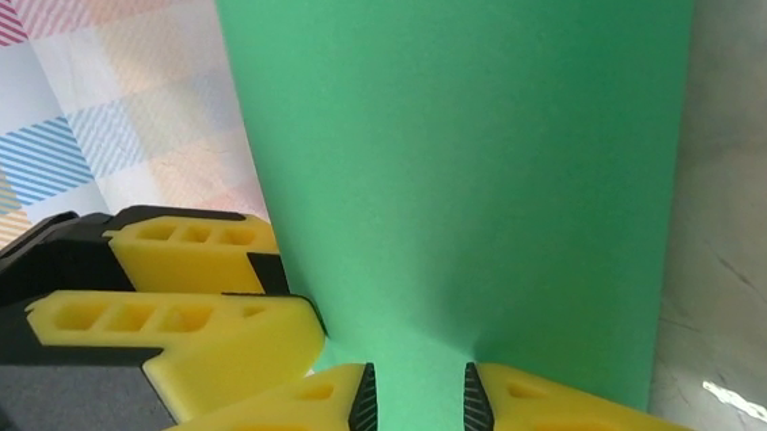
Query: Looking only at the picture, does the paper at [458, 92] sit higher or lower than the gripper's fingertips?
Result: In the picture, the paper at [458, 92] appears higher than the gripper's fingertips.
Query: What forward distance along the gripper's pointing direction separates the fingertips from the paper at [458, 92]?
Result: Estimated 0.012m.
